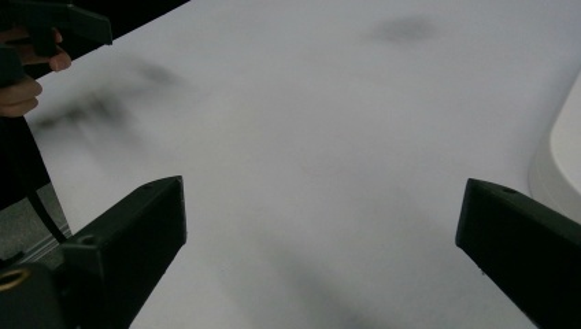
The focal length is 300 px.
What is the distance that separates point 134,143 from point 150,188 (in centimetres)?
23.7

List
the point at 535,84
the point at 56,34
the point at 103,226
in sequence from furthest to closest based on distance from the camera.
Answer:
the point at 56,34 > the point at 535,84 > the point at 103,226

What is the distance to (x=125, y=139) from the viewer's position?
0.299 meters

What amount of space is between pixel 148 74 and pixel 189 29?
0.384ft

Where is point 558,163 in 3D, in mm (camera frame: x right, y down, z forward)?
(125, 0, 137)

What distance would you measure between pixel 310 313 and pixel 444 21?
29.9cm

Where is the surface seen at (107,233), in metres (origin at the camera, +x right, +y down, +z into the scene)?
(-0.037, 0.014, 0.061)

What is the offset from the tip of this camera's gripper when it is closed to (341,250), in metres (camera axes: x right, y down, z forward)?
(0.020, 0.042, 0.056)

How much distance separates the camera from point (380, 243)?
165mm

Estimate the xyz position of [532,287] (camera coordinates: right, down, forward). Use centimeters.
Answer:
(5.6, 2.9, 6.9)

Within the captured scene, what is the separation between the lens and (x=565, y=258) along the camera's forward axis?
6.1 centimetres

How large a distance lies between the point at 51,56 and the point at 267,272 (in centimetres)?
30.8

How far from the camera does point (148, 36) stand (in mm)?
483

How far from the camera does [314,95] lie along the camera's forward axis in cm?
26.9

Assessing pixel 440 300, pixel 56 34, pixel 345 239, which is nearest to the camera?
pixel 440 300

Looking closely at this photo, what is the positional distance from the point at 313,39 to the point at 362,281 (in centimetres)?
27.4

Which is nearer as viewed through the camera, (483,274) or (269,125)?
(483,274)

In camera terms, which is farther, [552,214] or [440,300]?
[440,300]

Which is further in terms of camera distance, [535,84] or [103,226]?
[535,84]

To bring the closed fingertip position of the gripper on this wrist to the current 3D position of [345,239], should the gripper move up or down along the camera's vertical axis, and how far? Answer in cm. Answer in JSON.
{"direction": "down", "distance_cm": 3.7}

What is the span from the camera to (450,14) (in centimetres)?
30.0

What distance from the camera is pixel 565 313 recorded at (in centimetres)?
6.2

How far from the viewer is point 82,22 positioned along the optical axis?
288 mm

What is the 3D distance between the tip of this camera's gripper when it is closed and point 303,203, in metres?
0.085

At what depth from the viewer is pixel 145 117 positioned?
31.7 centimetres

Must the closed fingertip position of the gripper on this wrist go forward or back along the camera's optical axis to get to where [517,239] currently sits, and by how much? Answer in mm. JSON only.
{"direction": "back", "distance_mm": 40}

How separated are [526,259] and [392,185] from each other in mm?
118
